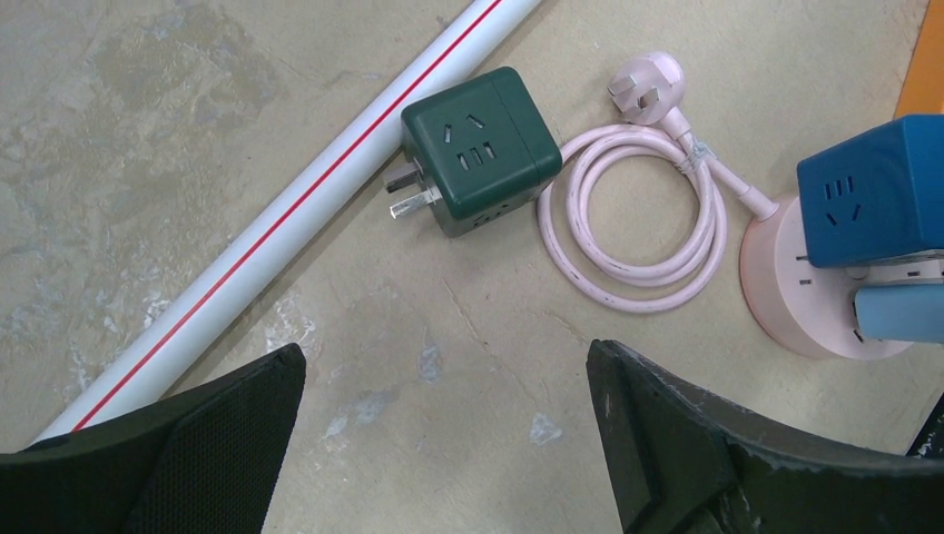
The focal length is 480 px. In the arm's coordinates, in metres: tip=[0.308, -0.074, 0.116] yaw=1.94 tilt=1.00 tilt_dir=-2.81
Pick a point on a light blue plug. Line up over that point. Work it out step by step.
Light blue plug: at (900, 308)
Going straight down, the gripper lands at: (447, 349)
Error right in the image ~ 0.208 m
Error up in the image ~ 0.019 m
Image right, in the arm's axes = (cos(yaw), sin(yaw)) = (cos(1.94), sin(1.94)) = (-0.361, 0.933)
Image up, in the arm's axes = (-sin(yaw), cos(yaw)) = (-0.933, -0.361)
Move = error right * image right + error up * image up = 0.208 * (-0.361, 0.933) + 0.019 * (-0.933, -0.361) = (-0.093, 0.187) m
New position = tip + move = (0.308, -0.074) + (-0.093, 0.187) = (0.215, 0.113) m
Length of the move = sqrt((-0.093)**2 + 0.187**2) = 0.209 m
Lined up before moving (within 0.02 m)? 0.209 >= 0.02, so no
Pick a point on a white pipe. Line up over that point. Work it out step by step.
White pipe: at (171, 344)
Going straight down, the gripper lands at: (447, 349)
Error right in the image ~ -0.122 m
Error up in the image ~ 0.000 m
Image right, in the arm's axes = (cos(yaw), sin(yaw)) = (cos(1.94), sin(1.94)) = (-0.361, 0.933)
Image up, in the arm's axes = (-sin(yaw), cos(yaw)) = (-0.933, -0.361)
Move = error right * image right + error up * image up = -0.122 * (-0.361, 0.933) + 0.000 * (-0.933, -0.361) = (0.044, -0.114) m
New position = tip + move = (0.308, -0.074) + (0.044, -0.114) = (0.352, -0.188) m
Length of the move = sqrt(0.044**2 + (-0.114)**2) = 0.122 m
Lined up before moving (within 0.02 m)? 0.122 >= 0.02, so no
